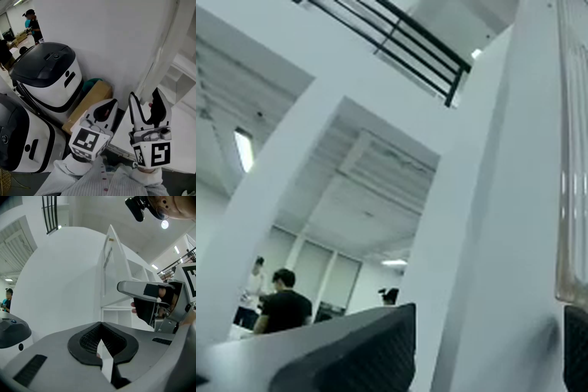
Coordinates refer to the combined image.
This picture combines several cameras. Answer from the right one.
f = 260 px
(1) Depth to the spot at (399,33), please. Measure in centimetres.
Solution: 221.5
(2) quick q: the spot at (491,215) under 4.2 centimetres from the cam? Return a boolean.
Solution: False
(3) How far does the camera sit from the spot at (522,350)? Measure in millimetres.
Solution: 82
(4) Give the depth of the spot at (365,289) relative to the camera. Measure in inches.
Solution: 233.0
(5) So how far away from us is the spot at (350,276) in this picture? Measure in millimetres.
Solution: 6250
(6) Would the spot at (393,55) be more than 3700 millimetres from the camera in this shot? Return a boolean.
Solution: False
